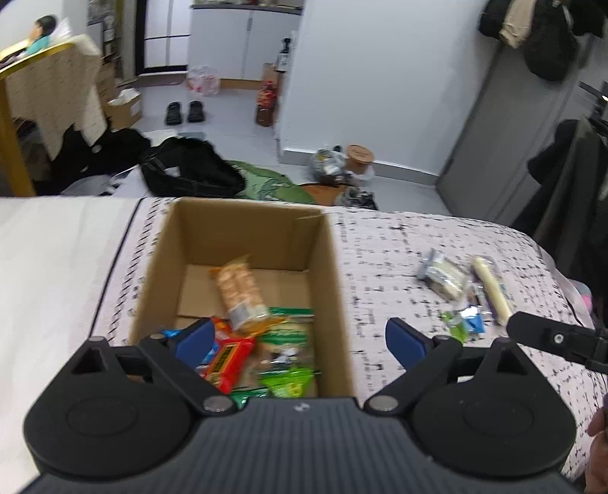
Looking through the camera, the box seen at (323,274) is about 27 cm away.
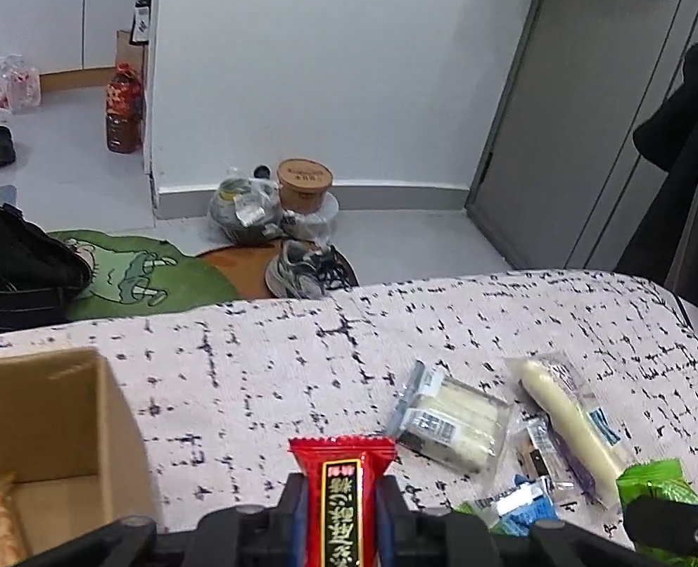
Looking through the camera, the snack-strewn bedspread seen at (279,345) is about 36 cm away.
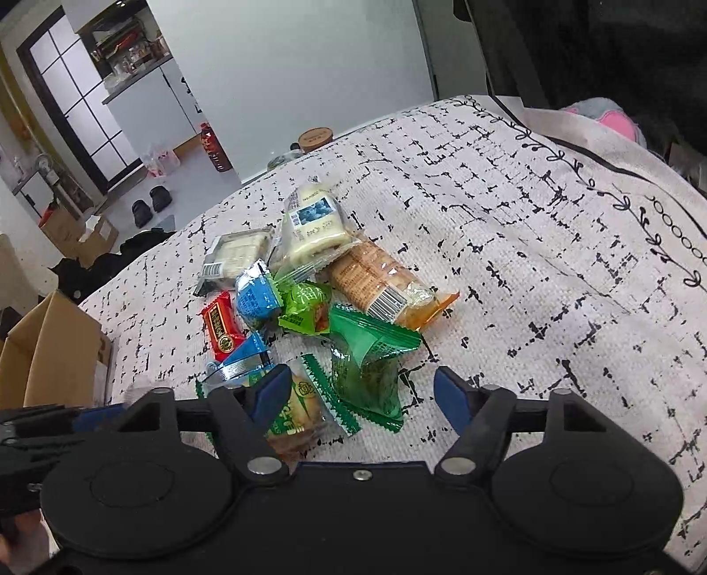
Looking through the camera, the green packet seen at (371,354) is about 16 cm away.
